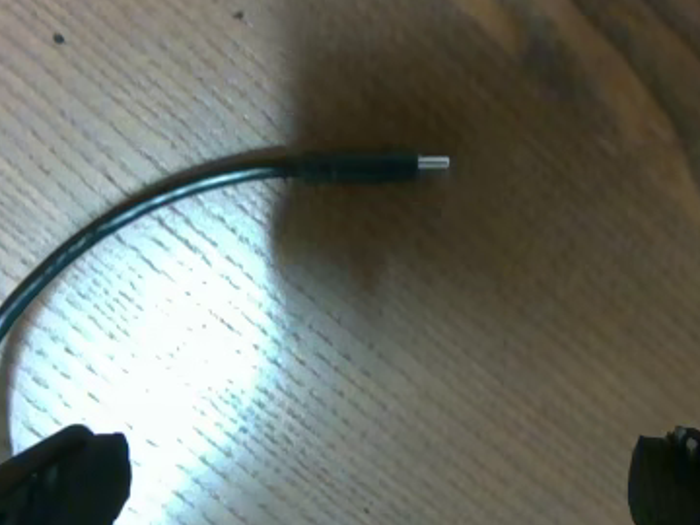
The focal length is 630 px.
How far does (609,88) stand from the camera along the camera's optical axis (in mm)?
135

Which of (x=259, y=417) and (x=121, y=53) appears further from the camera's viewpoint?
(x=259, y=417)

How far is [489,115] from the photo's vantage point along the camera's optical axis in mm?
138

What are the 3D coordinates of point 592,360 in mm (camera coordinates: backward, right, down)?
(-151, 59, 24)

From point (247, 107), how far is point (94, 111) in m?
0.034

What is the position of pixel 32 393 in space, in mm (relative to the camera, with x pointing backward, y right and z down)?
(-161, -78, 32)

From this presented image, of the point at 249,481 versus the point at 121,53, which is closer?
the point at 121,53

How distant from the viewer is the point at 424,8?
0.133m

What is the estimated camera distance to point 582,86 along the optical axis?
13.6 centimetres

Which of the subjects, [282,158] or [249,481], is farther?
[249,481]

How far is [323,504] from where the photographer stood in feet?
0.542

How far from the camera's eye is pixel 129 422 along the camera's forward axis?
0.530ft

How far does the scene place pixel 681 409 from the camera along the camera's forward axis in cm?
15.4

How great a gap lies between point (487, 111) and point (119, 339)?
0.102m

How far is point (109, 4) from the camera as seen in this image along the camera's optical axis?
13.7 centimetres

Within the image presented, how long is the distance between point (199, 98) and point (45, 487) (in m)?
0.087

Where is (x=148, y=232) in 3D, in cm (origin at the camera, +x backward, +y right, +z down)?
(-14.9, -4.6, -0.7)

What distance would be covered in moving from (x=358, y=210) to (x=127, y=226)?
5.4 centimetres

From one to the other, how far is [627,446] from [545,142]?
80 millimetres

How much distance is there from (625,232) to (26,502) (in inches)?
4.99

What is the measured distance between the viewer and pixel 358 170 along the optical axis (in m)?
0.141
